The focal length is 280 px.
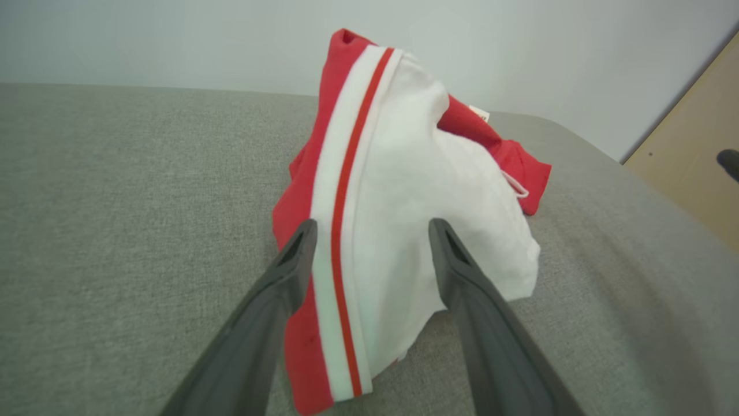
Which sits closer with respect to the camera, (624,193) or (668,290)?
(668,290)

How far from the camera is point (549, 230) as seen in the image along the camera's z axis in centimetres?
26.0

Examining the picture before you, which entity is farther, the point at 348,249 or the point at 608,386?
the point at 608,386

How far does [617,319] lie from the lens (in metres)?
0.207

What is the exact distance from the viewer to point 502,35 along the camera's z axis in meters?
0.574

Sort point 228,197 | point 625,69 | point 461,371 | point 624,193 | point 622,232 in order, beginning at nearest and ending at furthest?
point 461,371 → point 228,197 → point 622,232 → point 624,193 → point 625,69

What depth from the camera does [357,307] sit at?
0.112m

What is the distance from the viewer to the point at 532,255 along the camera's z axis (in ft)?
0.449

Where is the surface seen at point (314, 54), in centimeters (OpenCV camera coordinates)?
(-8.8, -24.5, 47.0)

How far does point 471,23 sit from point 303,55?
0.331 metres

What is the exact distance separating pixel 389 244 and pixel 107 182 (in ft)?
0.594

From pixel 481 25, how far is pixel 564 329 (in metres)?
0.570

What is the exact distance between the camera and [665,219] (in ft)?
1.224

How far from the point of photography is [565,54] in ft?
2.159

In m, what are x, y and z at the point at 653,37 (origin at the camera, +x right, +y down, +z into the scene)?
(0.796, -0.453, 0.728)

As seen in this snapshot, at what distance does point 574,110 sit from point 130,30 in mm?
1019

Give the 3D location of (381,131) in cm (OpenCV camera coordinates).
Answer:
(0.6, -2.9, 12.1)

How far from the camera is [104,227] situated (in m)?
0.147

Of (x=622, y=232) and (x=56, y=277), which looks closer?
(x=56, y=277)

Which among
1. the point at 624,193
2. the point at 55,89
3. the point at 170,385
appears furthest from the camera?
the point at 624,193

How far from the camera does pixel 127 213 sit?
157 mm

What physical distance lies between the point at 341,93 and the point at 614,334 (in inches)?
9.84

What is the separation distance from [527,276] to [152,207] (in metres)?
0.208
